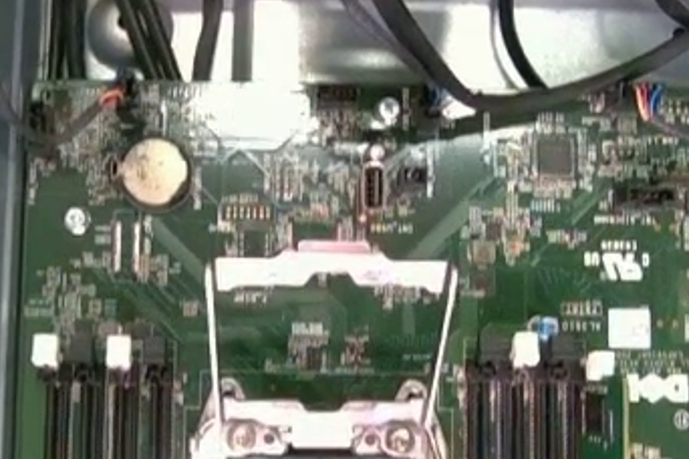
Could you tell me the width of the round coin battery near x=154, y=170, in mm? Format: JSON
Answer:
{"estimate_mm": 23}
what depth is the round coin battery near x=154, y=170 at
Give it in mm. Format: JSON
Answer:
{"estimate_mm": 238}
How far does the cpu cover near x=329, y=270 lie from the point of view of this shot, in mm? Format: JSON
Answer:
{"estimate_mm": 242}
